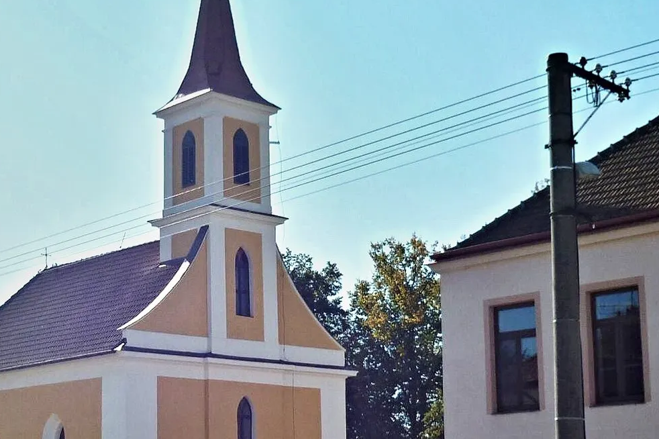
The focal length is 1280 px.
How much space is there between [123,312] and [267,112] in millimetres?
7317

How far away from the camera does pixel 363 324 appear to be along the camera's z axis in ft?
172

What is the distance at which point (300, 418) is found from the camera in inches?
1420

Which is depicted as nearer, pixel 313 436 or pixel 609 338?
pixel 609 338

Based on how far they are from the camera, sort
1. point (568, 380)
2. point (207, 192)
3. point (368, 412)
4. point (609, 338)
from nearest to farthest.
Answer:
point (568, 380) < point (609, 338) < point (207, 192) < point (368, 412)

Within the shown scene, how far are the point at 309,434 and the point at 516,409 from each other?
14573mm

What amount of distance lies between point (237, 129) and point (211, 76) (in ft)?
5.69

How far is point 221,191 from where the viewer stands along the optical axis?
35.2m

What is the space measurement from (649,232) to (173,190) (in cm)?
1809

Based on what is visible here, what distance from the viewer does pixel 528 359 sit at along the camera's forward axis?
2246 centimetres

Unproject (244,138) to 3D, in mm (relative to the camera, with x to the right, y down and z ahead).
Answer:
(-2432, -2315, 36577)

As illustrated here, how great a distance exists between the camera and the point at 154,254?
3668 centimetres

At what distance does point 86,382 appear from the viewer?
3302 centimetres

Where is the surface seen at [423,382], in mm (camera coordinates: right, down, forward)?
(3606, 6289, 49553)

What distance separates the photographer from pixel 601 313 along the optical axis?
21691 mm

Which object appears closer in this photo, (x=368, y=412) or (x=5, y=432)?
(x=5, y=432)

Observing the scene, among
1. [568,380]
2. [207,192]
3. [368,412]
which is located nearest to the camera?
[568,380]

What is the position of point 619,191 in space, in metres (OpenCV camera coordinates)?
(4.94, -0.47, 22.40)

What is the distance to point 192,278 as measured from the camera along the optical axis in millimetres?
34158

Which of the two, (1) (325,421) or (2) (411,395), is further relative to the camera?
(2) (411,395)

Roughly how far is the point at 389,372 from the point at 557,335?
128 ft

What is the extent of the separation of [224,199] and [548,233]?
14463 mm

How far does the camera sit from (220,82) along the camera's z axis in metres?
36.5
